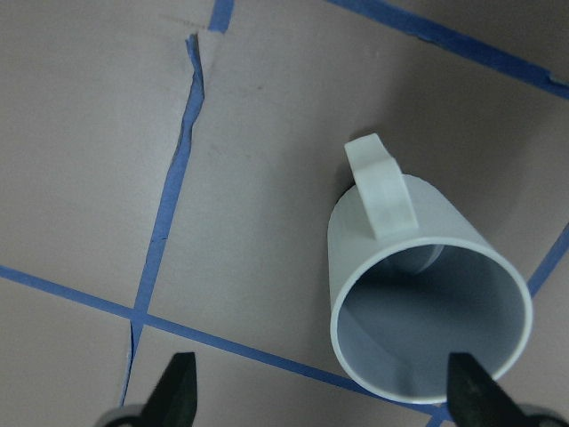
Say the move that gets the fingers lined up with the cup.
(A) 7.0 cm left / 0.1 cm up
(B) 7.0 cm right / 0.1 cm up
(B) 7.0 cm right / 0.1 cm up
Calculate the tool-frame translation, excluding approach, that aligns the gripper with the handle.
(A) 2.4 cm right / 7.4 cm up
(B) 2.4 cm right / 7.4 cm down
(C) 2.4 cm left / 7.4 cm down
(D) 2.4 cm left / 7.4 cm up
(A) 2.4 cm right / 7.4 cm up
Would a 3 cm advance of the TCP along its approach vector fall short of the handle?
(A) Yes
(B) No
(B) No
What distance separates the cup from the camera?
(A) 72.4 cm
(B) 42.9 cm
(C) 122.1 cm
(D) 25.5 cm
(D) 25.5 cm
